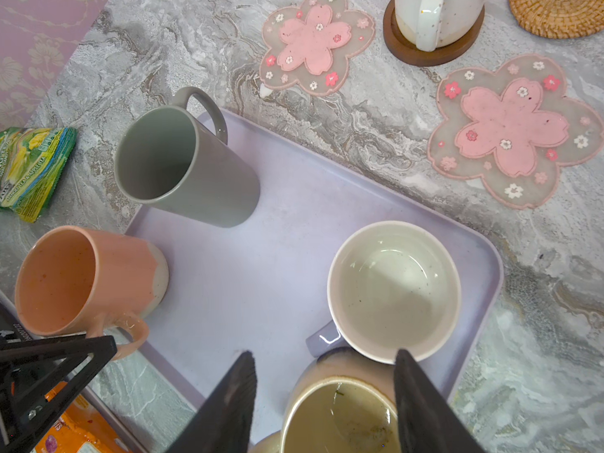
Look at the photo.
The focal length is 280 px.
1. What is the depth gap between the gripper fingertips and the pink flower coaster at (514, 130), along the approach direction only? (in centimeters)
21.4 centimeters
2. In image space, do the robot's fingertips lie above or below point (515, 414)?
above
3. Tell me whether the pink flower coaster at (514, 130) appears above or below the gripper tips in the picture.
above
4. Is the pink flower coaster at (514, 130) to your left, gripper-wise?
no
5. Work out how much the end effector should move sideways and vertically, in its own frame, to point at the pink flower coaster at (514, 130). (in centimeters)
right: 19.2 centimeters, up: 2.7 centimeters
